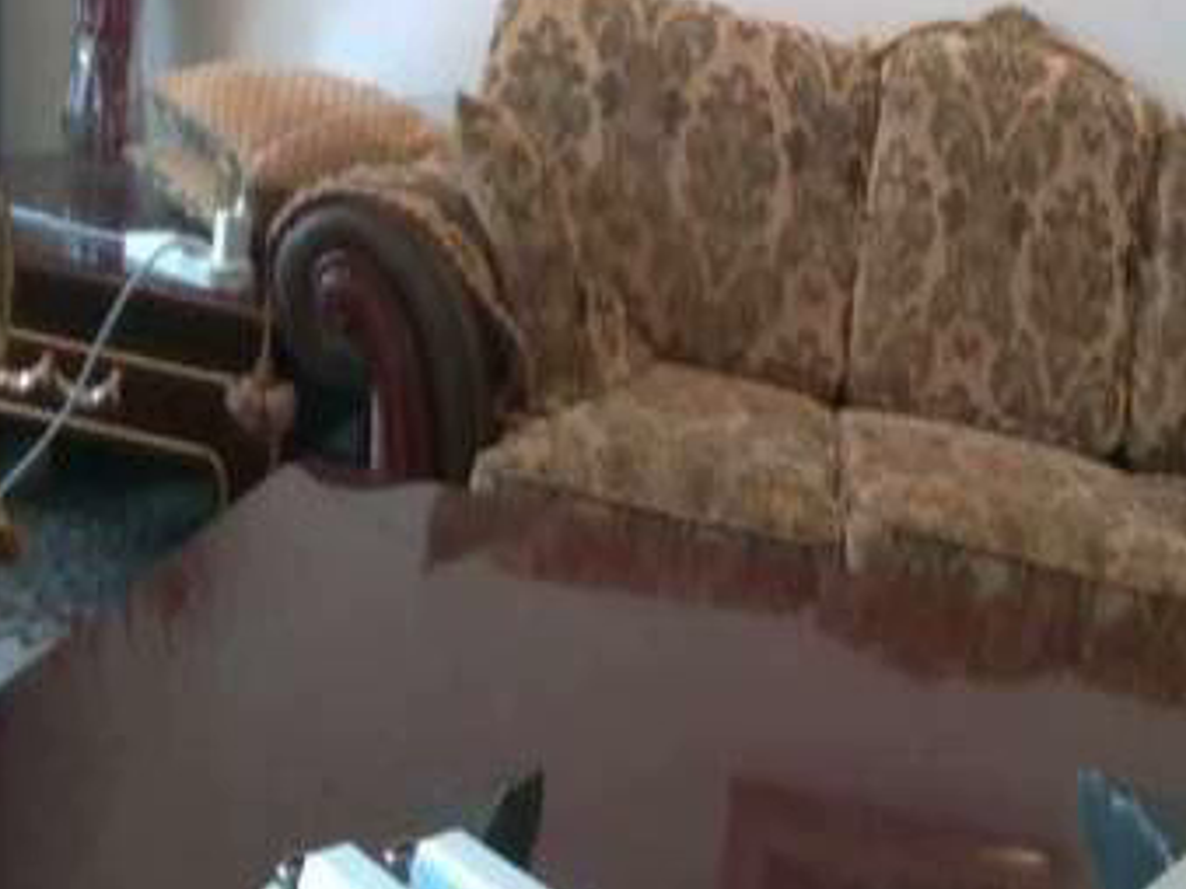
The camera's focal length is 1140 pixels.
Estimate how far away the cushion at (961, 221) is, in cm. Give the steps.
Actual span ≈ 52.8 cm
Edge pixels: (865, 211), (1140, 242)
Apparent span = sqrt((1140 - 865)^2 + (242 - 211)^2) = 277 px
Distance = focal length * actual span / apparent span = 1140 * 52.8 / 277 = 217.3 cm
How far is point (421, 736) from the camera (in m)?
0.782
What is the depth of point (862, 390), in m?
2.163
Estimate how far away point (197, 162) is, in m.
2.029
